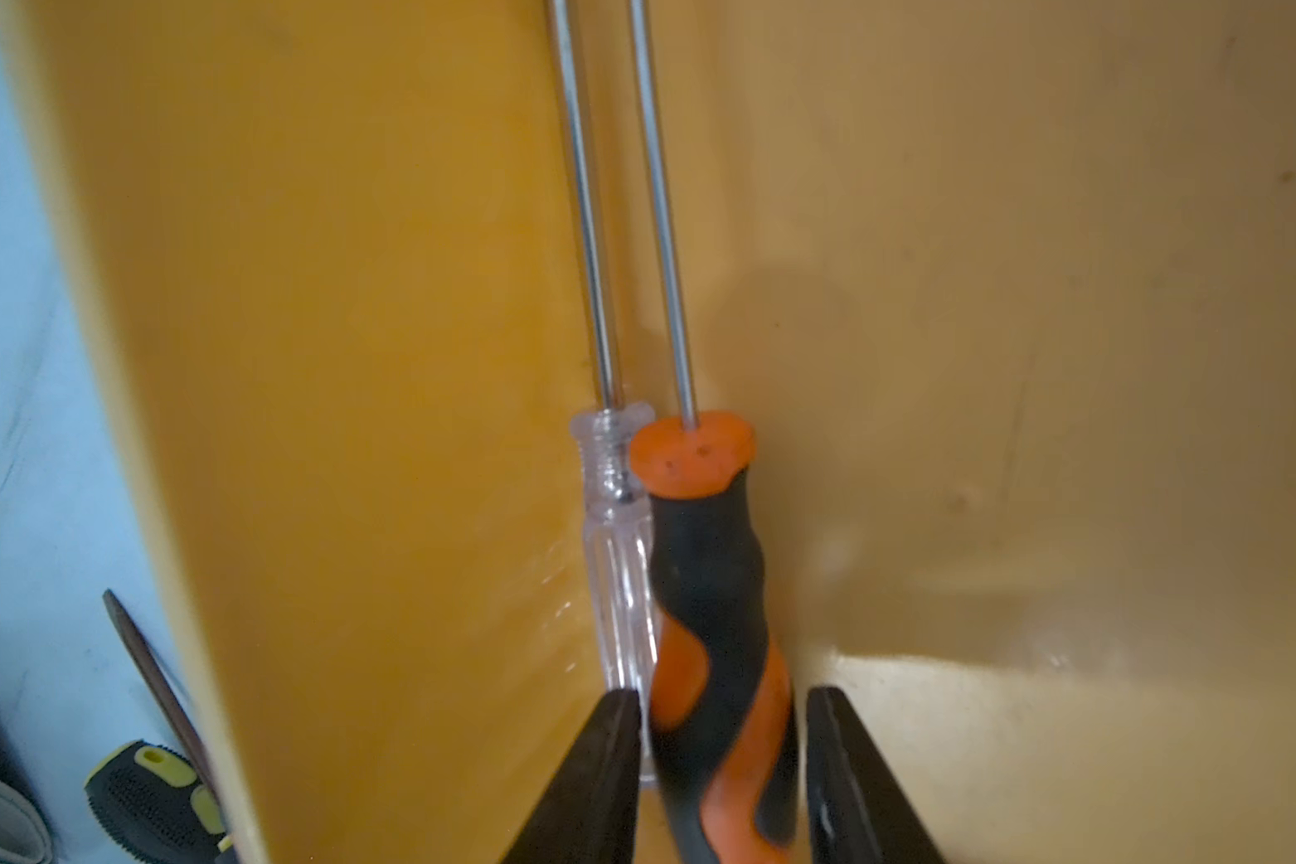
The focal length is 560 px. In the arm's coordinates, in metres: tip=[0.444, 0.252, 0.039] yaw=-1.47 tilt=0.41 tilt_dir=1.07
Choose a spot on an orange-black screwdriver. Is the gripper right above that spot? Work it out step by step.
Orange-black screwdriver: at (711, 593)
Going straight down, the gripper lands at: (728, 719)
Error right in the image ≈ 0.000 m
Error up in the image ≈ 0.026 m
Image right, in the arm's axes = (cos(yaw), sin(yaw)) = (cos(-1.47), sin(-1.47)) = (0.101, -0.995)
Image up, in the arm's axes = (-sin(yaw), cos(yaw)) = (0.995, 0.101)
Move = error right * image right + error up * image up = 0.000 * (0.101, -0.995) + 0.026 * (0.995, 0.101) = (0.026, 0.003) m
New position = tip + move = (0.444, 0.252) + (0.026, 0.003) = (0.470, 0.255) m
Distance to move = sqrt(0.026^2 + 0.003^2) = 0.026 m
Lined up (within 0.02 m)? 0.026 >= 0.02, so no
